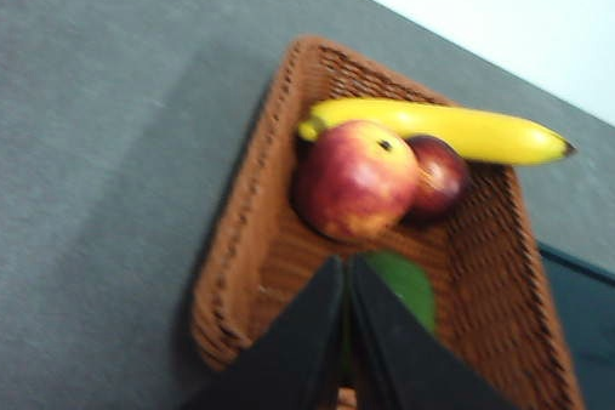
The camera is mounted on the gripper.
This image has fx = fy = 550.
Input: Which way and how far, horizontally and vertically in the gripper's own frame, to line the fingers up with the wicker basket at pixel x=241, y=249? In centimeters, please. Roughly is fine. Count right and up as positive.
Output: -5, -6
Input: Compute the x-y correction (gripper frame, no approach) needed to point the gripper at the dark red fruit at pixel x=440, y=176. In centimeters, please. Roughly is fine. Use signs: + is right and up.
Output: 6, -8
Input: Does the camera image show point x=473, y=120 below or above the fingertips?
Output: above
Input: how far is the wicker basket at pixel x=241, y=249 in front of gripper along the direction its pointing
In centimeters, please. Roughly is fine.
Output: 11
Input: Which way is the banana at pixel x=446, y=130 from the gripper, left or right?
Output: right
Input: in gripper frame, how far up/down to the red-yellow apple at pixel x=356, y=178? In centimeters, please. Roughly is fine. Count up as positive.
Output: -6
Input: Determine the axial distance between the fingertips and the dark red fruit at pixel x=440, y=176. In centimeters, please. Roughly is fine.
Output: 23
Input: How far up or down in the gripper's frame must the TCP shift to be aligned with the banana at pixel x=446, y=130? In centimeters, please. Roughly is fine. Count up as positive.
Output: -6
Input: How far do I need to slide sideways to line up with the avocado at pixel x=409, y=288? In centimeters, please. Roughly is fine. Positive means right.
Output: 3
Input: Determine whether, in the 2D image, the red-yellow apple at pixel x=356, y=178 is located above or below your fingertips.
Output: above
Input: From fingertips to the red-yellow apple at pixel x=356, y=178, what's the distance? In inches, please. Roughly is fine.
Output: 7
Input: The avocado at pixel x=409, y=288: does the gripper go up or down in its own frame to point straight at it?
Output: down
